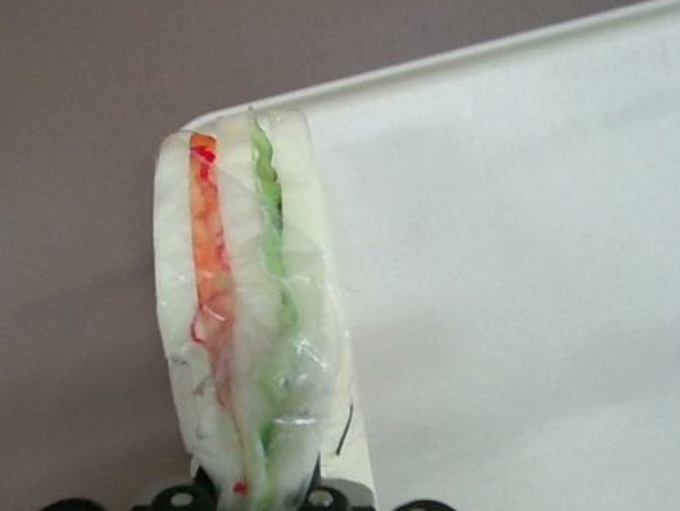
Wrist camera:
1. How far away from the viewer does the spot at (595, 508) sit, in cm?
27 cm
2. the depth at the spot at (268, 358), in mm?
124 mm
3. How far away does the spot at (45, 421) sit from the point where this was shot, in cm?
28 cm
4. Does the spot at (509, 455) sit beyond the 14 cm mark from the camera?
Yes
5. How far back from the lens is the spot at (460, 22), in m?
0.26 m
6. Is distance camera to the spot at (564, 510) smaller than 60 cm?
Yes
